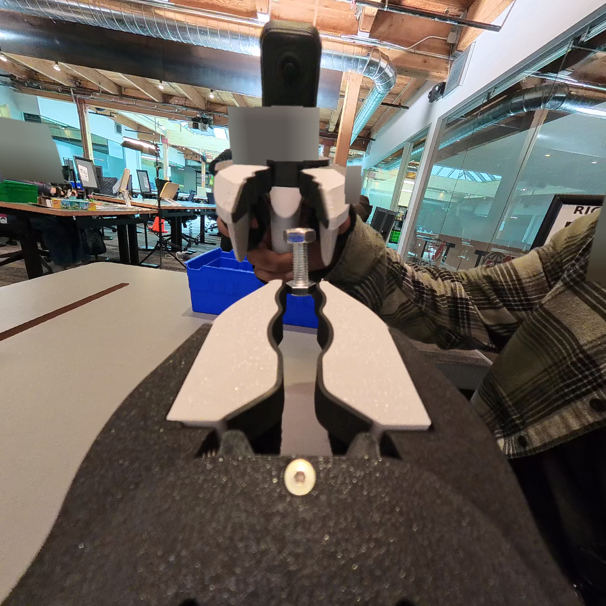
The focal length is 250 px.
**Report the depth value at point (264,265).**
About 9.0 inches

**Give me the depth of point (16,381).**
About 11.2 inches

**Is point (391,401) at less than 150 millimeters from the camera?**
Yes

